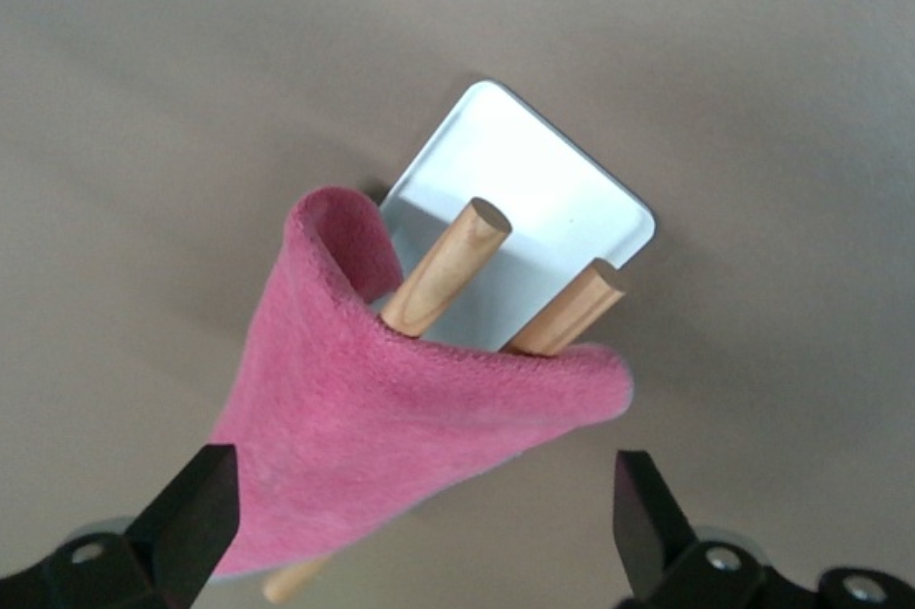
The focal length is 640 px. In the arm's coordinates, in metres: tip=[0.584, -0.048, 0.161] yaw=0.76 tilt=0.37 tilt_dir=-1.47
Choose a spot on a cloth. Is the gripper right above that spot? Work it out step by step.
Cloth: pixel (397, 433)
Where the gripper would land: (465, 391)
Offset right in the image ≈ -0.024 m
Offset up in the image ≈ -0.020 m
Image right, in the arm's axes = (cos(yaw), sin(yaw)) = (cos(0.76), sin(0.76)) = (0.725, 0.689)
Image up, in the arm's axes = (-sin(yaw), cos(yaw)) = (-0.689, 0.725)
Move = offset right × image right + offset up × image up = -0.024 × (0.725, 0.689) + (-0.020) × (-0.689, 0.725) = (-0.004, -0.031) m
Goal = tip + move = (0.584, -0.048) + (-0.004, -0.031) = (0.580, -0.079) m
Distance to move = √((-0.004)² + (-0.031)²) = 0.031 m
Lined up (within 0.02 m)? 0.031 ≥ 0.02, so no
